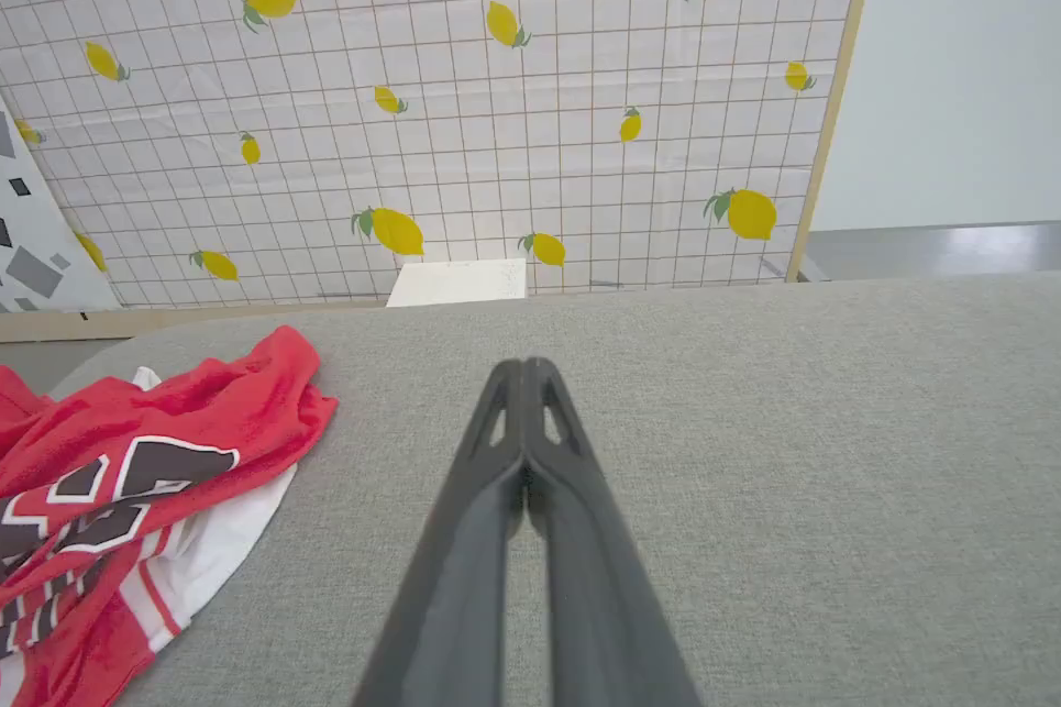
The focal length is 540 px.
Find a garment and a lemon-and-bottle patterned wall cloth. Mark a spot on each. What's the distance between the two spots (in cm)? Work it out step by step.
Garment: at (54, 559), depth ≈ 19.1 cm
Lemon-and-bottle patterned wall cloth: at (309, 124), depth ≈ 80.7 cm
Gap in the image plane ≈ 42.5 cm
Depth gap = 80.7 − 19.1 = 61.6 cm
Total distance = √(gap in the image plane² + depth gap²) = √(42.5² + 61.6²) = 74.8 cm
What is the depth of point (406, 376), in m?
0.35
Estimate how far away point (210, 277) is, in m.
0.97
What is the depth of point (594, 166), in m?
0.83
